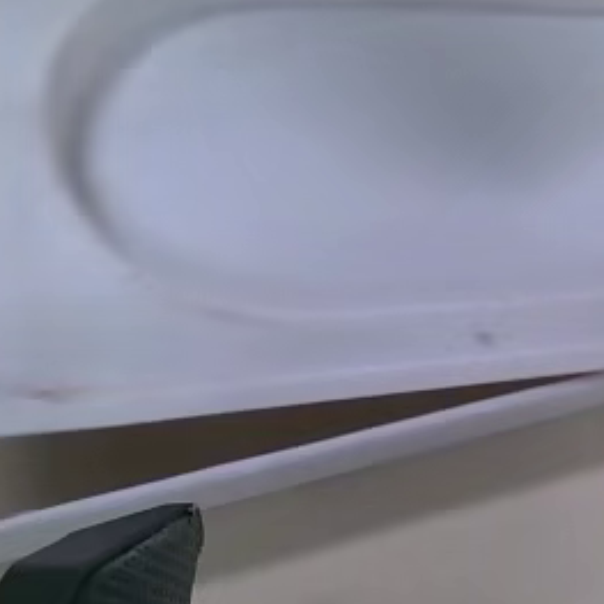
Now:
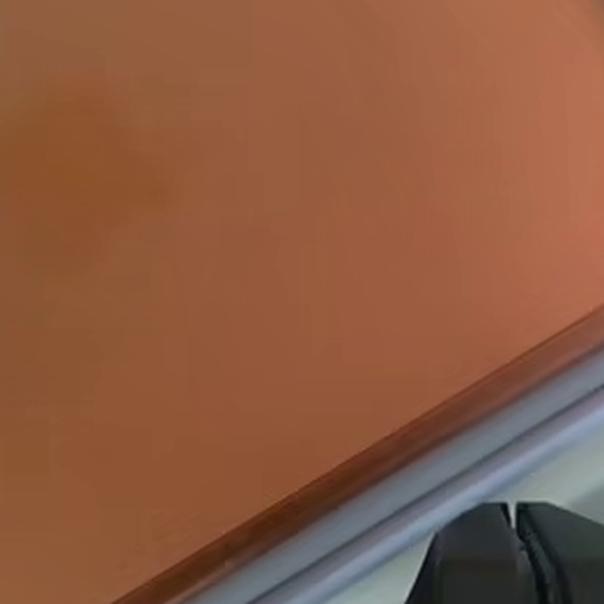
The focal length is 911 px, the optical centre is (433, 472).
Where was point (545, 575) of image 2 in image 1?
on the gripper
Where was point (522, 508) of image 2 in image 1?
on the gripper
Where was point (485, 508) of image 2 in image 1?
on the gripper
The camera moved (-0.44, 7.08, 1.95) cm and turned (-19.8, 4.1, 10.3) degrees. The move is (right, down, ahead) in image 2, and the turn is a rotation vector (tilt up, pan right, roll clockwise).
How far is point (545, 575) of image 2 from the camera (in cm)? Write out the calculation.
Match in image 1: it moves with the camera, so can't triangulate
Depth: about 7.6 cm
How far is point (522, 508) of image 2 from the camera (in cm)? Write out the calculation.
Match in image 1: it moves with the camera, so can't triangulate
Depth: about 8.5 cm
